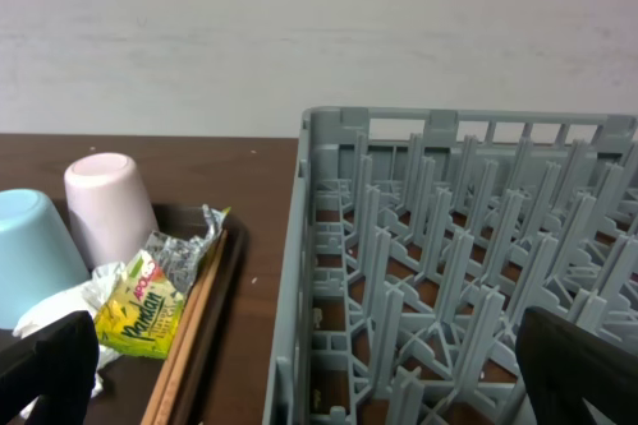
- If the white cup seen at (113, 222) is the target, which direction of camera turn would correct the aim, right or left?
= left
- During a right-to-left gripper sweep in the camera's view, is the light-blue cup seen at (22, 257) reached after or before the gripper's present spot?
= after
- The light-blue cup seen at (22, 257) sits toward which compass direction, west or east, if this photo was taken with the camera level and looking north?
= west
